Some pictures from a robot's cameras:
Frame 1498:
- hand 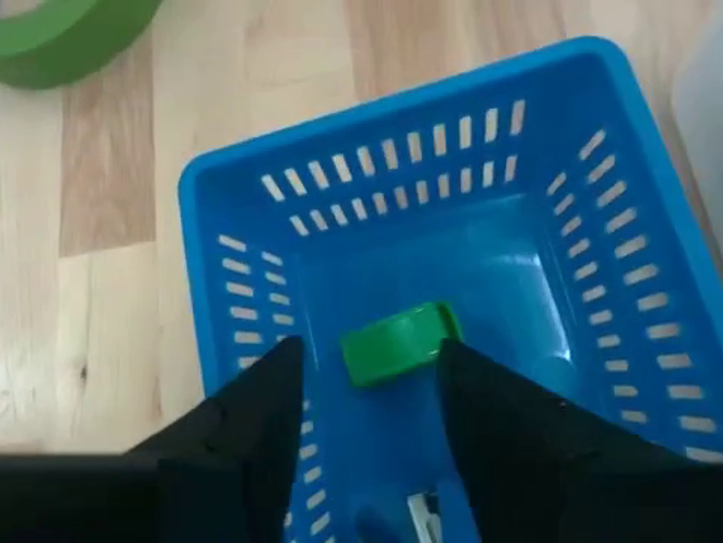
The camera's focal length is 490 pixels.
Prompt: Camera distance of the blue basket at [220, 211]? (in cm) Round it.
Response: ~13 centimetres

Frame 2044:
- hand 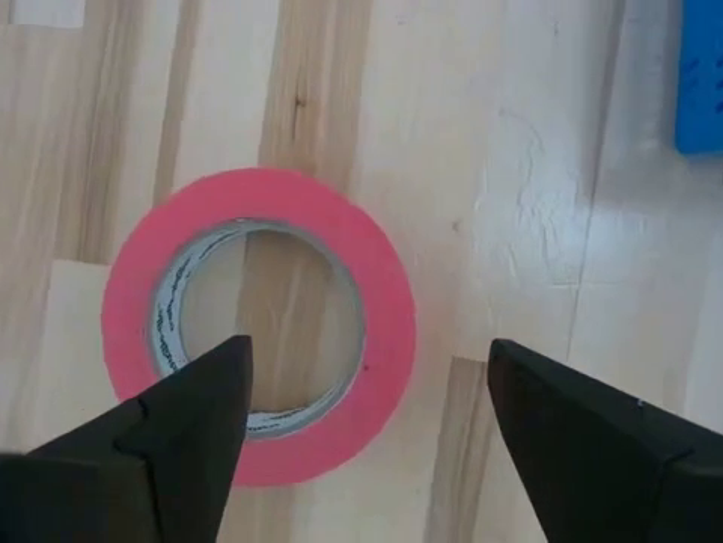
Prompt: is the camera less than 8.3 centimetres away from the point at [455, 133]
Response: nope

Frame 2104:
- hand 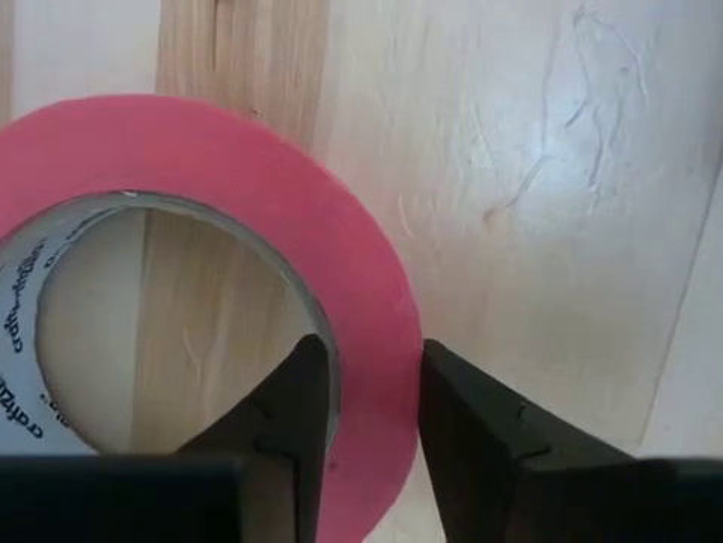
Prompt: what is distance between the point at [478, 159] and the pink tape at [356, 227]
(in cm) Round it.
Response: ~4 centimetres

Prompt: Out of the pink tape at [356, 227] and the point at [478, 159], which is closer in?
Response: the pink tape at [356, 227]

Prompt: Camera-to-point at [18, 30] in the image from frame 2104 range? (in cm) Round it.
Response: ~11 centimetres

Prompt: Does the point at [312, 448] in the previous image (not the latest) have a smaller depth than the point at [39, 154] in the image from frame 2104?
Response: nope

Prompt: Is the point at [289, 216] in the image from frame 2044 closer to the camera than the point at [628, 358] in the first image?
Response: nope

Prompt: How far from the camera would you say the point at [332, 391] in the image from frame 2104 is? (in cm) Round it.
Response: ~9 centimetres

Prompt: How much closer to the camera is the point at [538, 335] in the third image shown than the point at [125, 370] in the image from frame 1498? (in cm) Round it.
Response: 6 centimetres

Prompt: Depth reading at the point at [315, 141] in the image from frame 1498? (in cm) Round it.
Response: ~12 centimetres

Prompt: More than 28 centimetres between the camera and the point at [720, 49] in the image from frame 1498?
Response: nope

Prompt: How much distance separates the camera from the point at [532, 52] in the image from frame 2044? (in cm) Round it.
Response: ~19 centimetres

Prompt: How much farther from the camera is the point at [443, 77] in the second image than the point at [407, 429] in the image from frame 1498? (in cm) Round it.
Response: 3 centimetres

